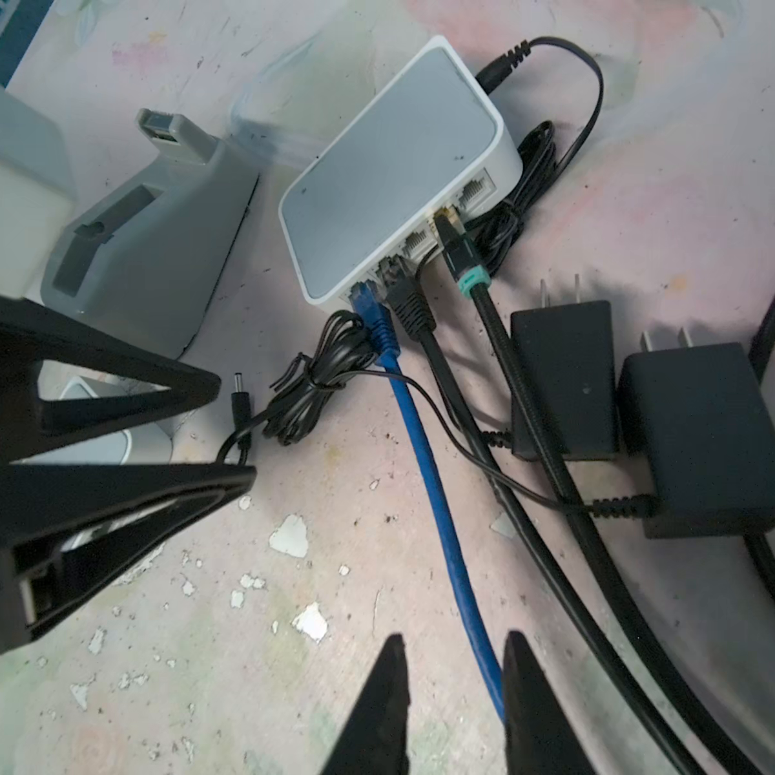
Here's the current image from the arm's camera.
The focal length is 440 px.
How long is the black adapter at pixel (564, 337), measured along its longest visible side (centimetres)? 5.0 cm
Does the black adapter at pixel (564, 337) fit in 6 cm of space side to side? Yes
